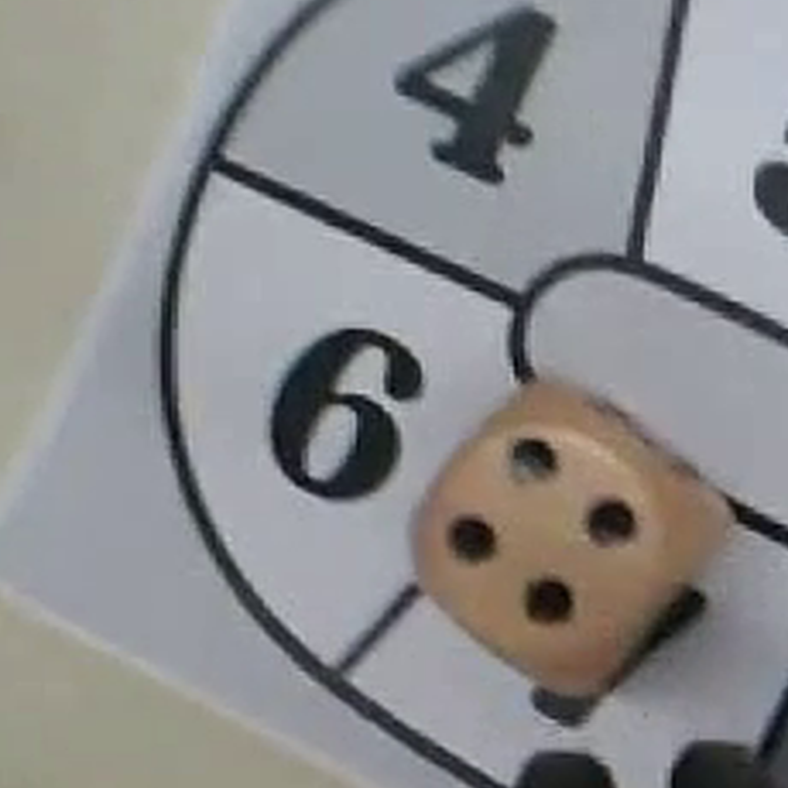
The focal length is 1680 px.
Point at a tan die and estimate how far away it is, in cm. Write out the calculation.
Position in the image: (563, 529)
Opposite edges: (457, 452), (665, 619)
Span in pixels = sqrt((665 - 457)^2 + (619 - 452)^2) = 267 px
True span: about 3.0 cm
Distance from the camera = focal length * true span / span in pixels = 1680 * 3.0 / 267 = 18.9 cm
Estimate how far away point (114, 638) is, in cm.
22.8
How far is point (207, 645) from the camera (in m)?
0.23
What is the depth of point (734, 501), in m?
0.21
